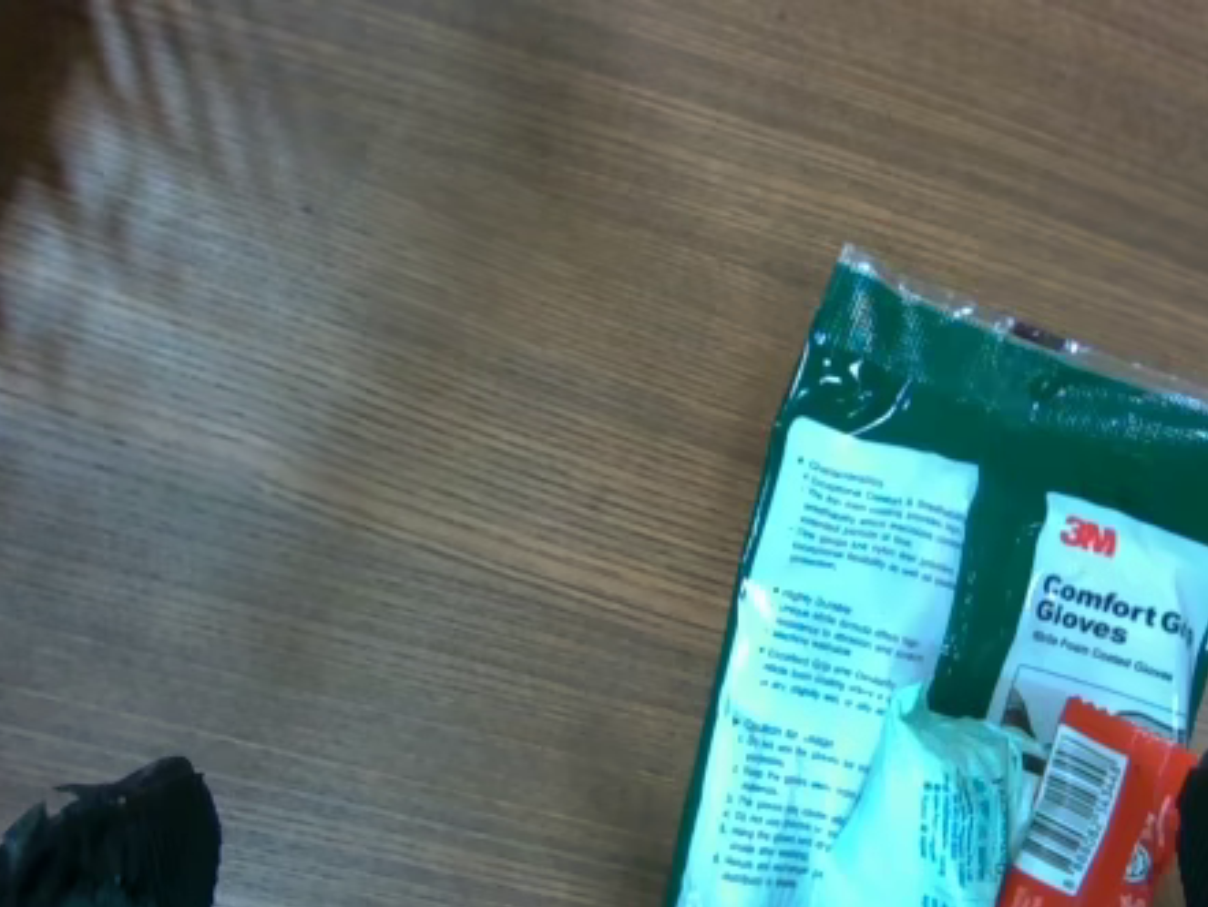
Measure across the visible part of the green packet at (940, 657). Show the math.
Physical size: about 12.7 cm
Endpoints: (733, 608), (1193, 718)
Size in pixels = sqrt((1193 - 733)^2 + (718 - 608)^2) = 473 px
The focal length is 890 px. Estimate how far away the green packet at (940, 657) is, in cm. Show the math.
Distance from the camera = focal length * physical size / size in pixels = 890 * 12.7 / 473 = 23.9 cm
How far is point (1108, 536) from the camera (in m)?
0.234
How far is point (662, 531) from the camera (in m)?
0.232
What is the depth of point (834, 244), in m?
0.249
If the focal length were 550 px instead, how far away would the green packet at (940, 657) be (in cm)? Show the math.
Distance from the camera = focal length * physical size / size in pixels = 550 * 12.7 / 473 = 14.8 cm
